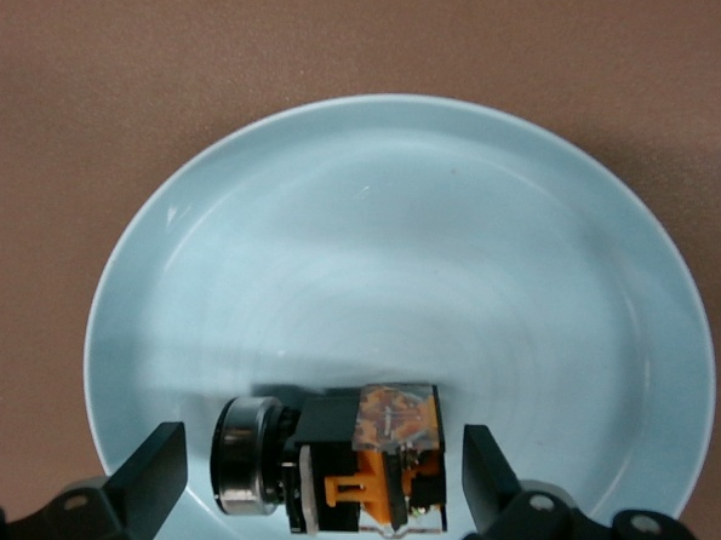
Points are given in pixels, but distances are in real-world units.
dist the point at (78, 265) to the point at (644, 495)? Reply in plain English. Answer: Straight-line distance, the point at (78, 265) to the point at (644, 495): 0.197 m.
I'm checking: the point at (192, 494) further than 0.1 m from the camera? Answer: Yes.
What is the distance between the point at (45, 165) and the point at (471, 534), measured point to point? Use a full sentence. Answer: Taking depth into account, the point at (45, 165) and the point at (471, 534) are 0.159 m apart.
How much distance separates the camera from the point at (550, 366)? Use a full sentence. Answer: The camera is separated from the point at (550, 366) by 0.150 m.
